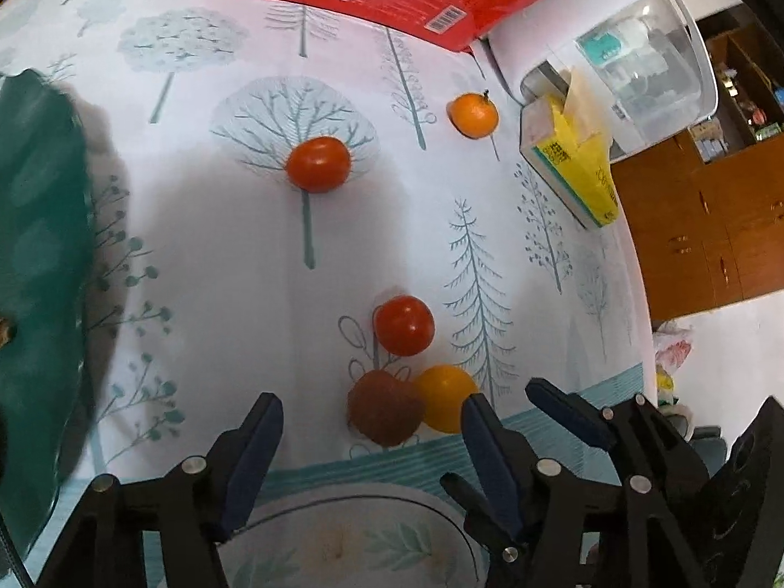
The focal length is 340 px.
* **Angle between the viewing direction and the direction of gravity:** 37 degrees
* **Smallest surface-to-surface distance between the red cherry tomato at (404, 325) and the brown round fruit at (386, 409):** 1.6 cm
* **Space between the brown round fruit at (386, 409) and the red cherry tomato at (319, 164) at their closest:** 8.5 cm
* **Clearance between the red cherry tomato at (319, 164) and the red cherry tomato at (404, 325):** 5.9 cm
